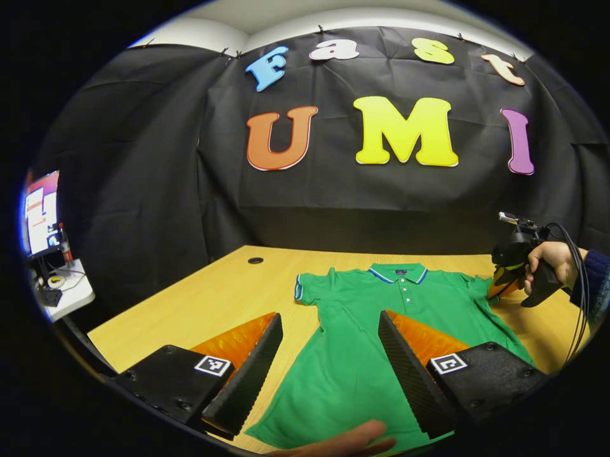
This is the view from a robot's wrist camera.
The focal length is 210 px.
Not the pixel distance, the real one: how far is point [447, 178] from point [291, 137], in cm? Format: JSON
=> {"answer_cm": 55.3}
Not the pixel distance, the real one: how far is point [269, 137] from the wooden table at [215, 298], in cm? Format: JSON
=> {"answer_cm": 64.0}
Not the pixel distance, the real one: how far is point [342, 277] from the green polo shirt at [361, 330], in cm? Format: JSON
=> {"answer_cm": 21.2}
Not the pixel distance, the real one: how far is point [418, 176] from point [229, 167], in cm? Format: JSON
=> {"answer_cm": 69.9}
What distance separates the wooden table at [215, 298] from the camera, in cm? Format: JSON
=> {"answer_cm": 41.9}
Let me know the depth of the green polo shirt at [361, 330]. (in cm) Format: JSON
=> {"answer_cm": 28.8}
